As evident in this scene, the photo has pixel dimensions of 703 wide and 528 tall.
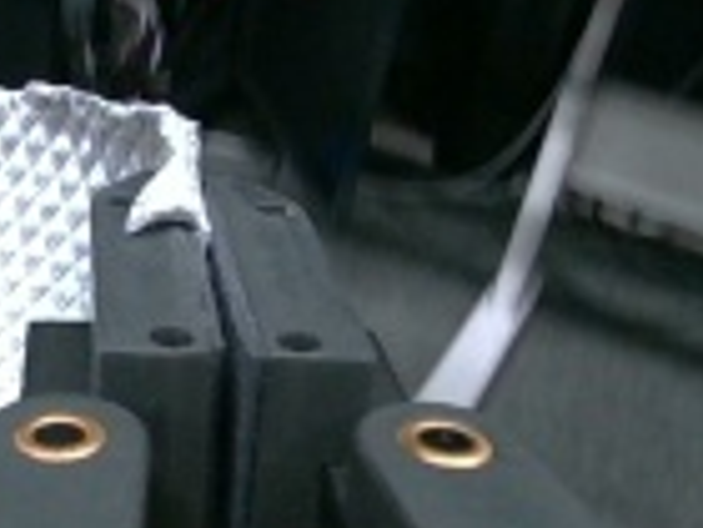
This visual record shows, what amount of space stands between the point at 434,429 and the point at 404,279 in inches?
65.83

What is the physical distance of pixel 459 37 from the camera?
192.0 cm

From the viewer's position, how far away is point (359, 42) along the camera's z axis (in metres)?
1.505

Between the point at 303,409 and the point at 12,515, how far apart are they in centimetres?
2.5

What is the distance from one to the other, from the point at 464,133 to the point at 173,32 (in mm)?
537

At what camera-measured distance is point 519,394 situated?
1.559 meters

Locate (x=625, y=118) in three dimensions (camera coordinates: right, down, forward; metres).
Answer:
(0.343, -0.192, 1.537)

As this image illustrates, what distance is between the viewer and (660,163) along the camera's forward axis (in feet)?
5.084

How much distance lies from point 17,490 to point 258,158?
6.373 ft

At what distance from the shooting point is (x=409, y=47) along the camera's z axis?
1.964 metres

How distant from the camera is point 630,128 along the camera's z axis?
154.2cm

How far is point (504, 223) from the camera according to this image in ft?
6.374

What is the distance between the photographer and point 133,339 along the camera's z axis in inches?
3.09

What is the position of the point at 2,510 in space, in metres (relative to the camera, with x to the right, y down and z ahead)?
(-0.020, 0.014, 0.061)

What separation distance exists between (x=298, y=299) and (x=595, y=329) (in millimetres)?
1684

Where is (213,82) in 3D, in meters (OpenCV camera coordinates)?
(-0.253, -0.328, 1.971)

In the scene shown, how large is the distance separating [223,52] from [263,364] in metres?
1.947

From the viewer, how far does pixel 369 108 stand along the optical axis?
4.933ft
